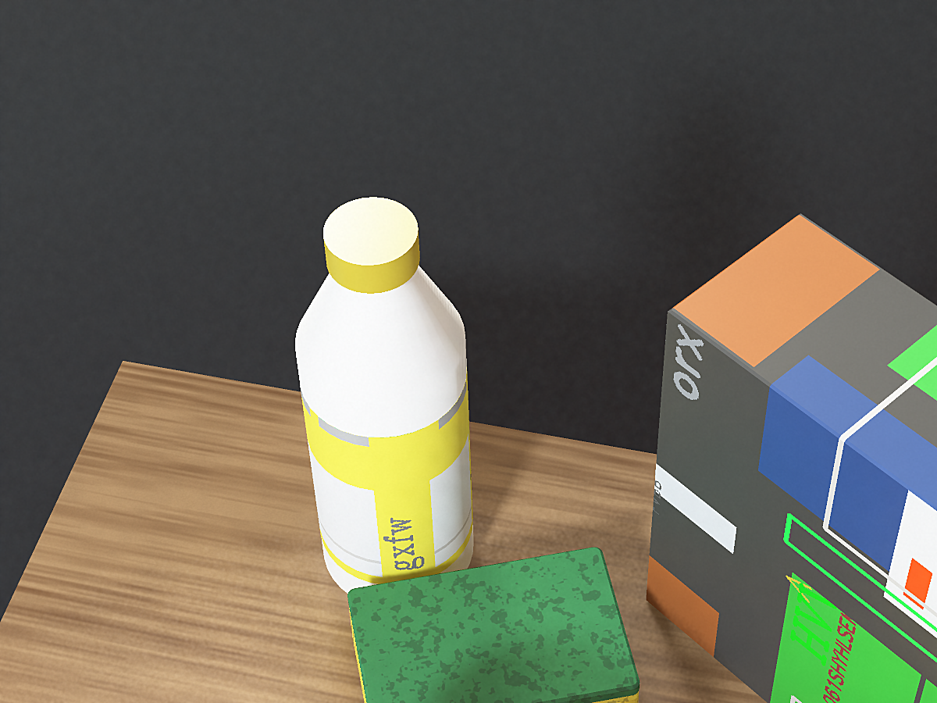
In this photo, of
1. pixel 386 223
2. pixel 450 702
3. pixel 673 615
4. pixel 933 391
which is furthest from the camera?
pixel 673 615

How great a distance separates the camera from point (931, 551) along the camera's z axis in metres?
0.578

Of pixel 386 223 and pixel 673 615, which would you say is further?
pixel 673 615

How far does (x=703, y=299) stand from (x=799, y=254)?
0.037 m

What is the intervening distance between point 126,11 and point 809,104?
0.369m

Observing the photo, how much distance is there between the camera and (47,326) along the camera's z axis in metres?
1.053

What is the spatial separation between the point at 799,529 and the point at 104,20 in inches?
17.59

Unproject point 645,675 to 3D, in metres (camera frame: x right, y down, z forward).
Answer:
(0.064, 0.117, 0.718)

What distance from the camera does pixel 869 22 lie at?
102.6cm

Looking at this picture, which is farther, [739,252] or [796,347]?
[739,252]

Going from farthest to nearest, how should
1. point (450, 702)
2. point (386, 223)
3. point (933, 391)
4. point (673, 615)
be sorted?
1. point (673, 615)
2. point (450, 702)
3. point (386, 223)
4. point (933, 391)

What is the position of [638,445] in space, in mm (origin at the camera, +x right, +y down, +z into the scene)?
(107, 59, 1251)

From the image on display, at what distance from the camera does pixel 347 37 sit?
0.955 metres

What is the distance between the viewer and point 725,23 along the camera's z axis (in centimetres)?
100.4

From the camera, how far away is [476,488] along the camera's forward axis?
774mm

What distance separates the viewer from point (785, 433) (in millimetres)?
603

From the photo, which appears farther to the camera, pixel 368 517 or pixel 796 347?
pixel 368 517

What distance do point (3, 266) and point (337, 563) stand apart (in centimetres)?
36.0

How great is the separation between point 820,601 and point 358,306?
176 mm

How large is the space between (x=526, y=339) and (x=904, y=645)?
55.2cm

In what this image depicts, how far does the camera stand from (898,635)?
2.023ft

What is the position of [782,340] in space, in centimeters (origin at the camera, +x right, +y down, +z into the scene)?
(9.6, -0.3, 60.7)

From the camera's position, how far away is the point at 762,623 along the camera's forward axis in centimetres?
67.9
